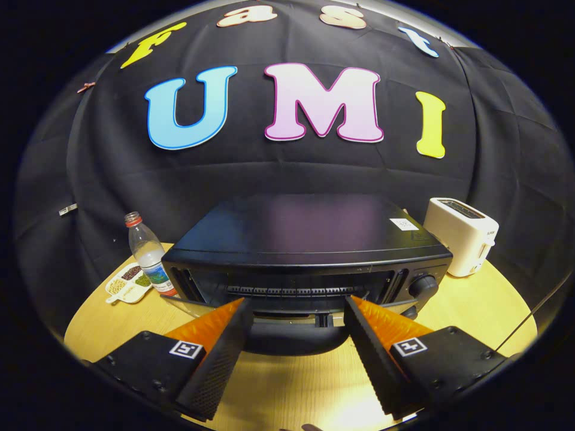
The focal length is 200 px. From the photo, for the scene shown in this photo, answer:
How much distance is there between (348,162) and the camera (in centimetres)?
55.2

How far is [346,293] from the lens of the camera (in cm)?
28.4

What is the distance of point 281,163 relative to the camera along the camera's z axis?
0.546 metres

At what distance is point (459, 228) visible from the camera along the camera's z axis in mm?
309

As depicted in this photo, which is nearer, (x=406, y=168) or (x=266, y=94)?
(x=266, y=94)

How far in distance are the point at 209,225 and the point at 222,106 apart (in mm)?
434

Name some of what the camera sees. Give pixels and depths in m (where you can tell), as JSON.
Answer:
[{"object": "wooden counter", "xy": [300, 388]}, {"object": "black metal toaster oven", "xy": [307, 251], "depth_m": 0.185}]

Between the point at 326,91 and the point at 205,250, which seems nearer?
the point at 205,250

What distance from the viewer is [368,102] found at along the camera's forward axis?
18.41 inches

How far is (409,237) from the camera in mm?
194

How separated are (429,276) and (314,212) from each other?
0.595 ft

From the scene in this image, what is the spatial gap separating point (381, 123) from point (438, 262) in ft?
1.757

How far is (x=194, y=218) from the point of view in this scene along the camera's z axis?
60.0 centimetres

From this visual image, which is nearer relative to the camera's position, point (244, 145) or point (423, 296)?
point (423, 296)

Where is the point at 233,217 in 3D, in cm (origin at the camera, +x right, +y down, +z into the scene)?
(-7.8, 0.3, 27.7)

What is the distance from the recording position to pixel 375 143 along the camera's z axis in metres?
0.527

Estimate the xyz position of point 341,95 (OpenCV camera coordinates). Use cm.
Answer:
(15.1, -41.0, 46.0)

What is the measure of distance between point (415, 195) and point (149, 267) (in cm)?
80.2
